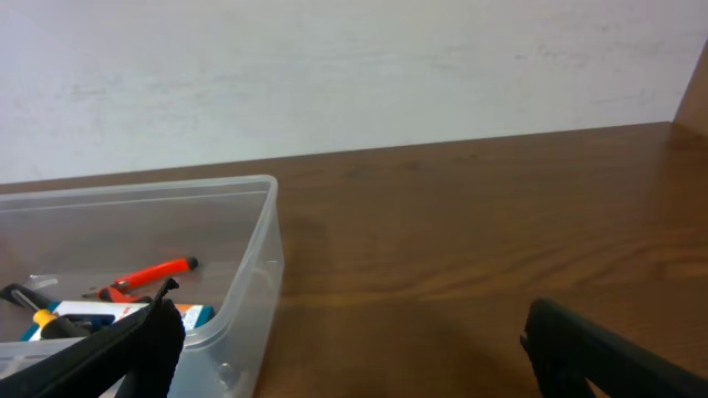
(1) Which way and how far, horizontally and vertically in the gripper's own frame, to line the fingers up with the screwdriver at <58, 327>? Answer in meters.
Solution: left by 0.213m and down by 0.122m
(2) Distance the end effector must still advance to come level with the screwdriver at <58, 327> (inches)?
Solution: 4.8in
